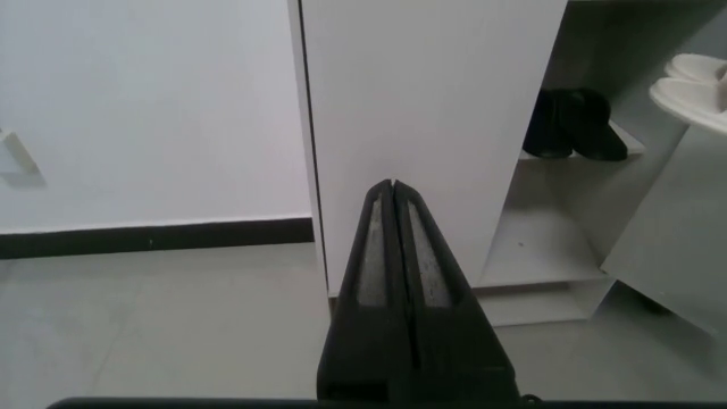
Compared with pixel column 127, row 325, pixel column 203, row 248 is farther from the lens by 4.8 inches.
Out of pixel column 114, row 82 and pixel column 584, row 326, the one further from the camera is pixel column 584, row 326.
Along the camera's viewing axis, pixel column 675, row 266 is 21.3 inches out.
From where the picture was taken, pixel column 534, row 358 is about 26.8 inches away.
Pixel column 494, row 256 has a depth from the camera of 26.3 inches.
